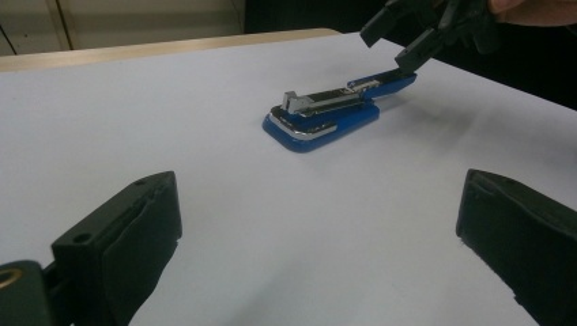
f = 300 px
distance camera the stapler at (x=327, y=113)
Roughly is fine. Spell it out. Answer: twenty-eight centimetres
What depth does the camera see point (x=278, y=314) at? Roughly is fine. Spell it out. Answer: fifteen centimetres
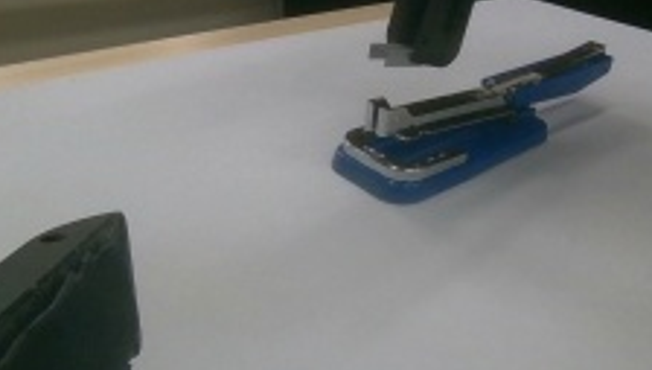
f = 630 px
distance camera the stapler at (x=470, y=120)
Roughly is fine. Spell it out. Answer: thirty-four centimetres
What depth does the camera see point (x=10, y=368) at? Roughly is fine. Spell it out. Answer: seven centimetres
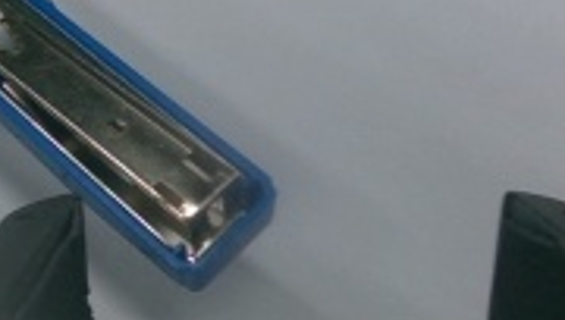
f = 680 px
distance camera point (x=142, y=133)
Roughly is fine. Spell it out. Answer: thirteen centimetres
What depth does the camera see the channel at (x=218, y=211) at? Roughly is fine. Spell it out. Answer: twelve centimetres
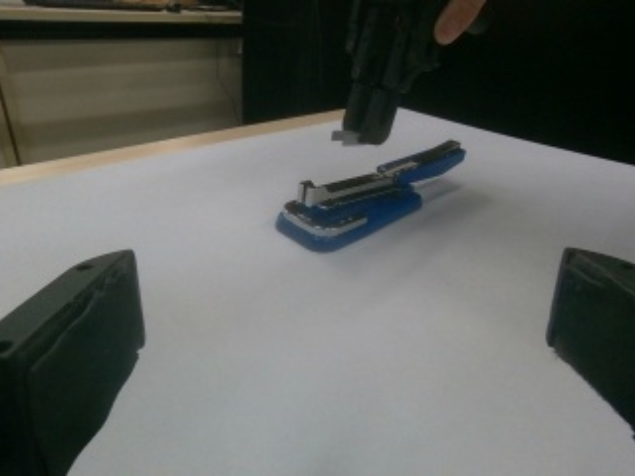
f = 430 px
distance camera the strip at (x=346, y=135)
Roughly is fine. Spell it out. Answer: thirty-three centimetres
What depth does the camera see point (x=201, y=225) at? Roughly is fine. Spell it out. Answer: thirty-two centimetres
